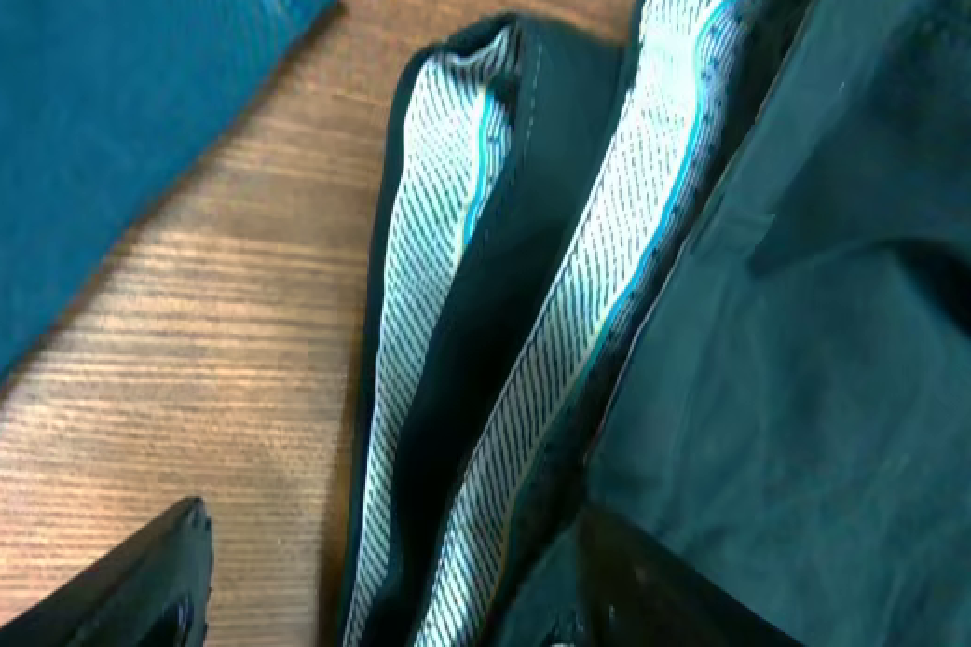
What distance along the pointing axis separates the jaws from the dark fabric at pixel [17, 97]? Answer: 0.037 metres
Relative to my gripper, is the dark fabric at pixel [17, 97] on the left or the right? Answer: left
